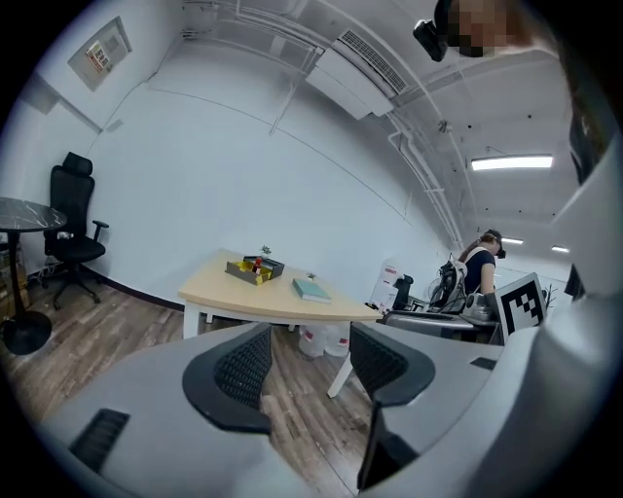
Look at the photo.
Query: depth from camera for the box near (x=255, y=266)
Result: About 0.76 metres
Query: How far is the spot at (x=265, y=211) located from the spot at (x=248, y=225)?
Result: About 0.22 metres
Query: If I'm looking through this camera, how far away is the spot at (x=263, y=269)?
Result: About 0.85 metres
